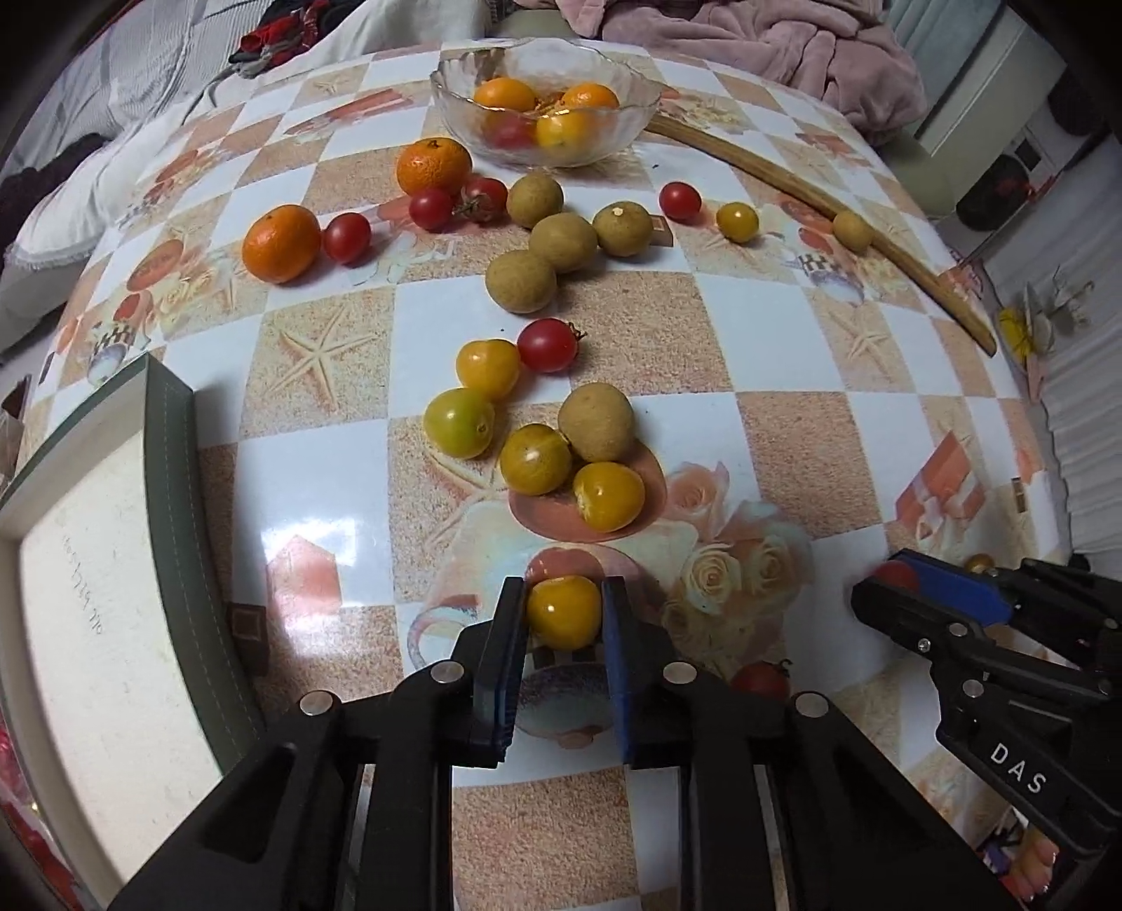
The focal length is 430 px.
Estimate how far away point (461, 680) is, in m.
0.074
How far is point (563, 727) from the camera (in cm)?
12.1
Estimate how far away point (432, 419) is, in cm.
12.8
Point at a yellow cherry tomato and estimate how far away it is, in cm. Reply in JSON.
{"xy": [564, 619], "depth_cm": 10.7}
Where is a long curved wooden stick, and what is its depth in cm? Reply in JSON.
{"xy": [806, 188], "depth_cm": 21.0}
